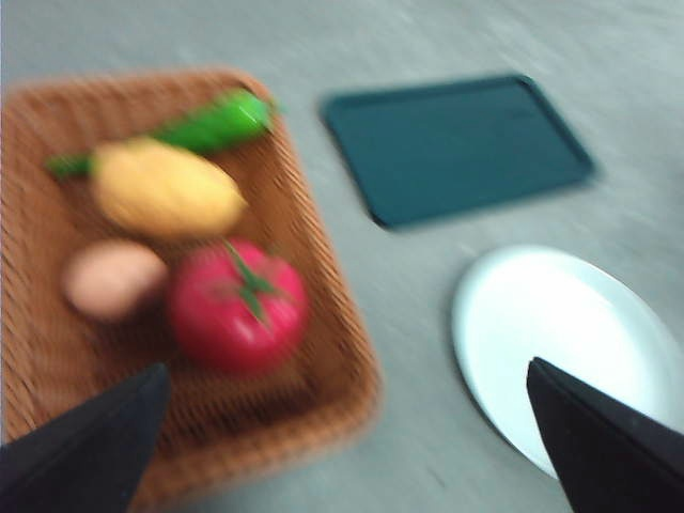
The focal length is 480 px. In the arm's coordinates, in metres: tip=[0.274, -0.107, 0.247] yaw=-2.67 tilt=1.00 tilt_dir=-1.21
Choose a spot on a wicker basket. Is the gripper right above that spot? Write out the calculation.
Wicker basket: pixel (322, 322)
Going straight down, the gripper lands: below the image
Gap right in the image ≈ 0.007 m
Gap up in the image ≈ 0.106 m
Image right, in the arm's axes = (cos(yaw), sin(yaw)) = (cos(-2.67), sin(-2.67)) = (-0.891, -0.454)
Image up, in the arm's axes = (-sin(yaw), cos(yaw)) = (0.454, -0.891)
Move = gap right · image right + gap up · image up = 0.007 · (-0.891, -0.454) + 0.106 · (0.454, -0.891) = (0.042, -0.098) m
New position = tip + move = (0.274, -0.107) + (0.042, -0.098) = (0.316, -0.205) m
Length of the move = √(0.042² + (-0.098)²) = 0.107 m
Lined up (within 0.02 m)? 0.107 ≥ 0.02, so no
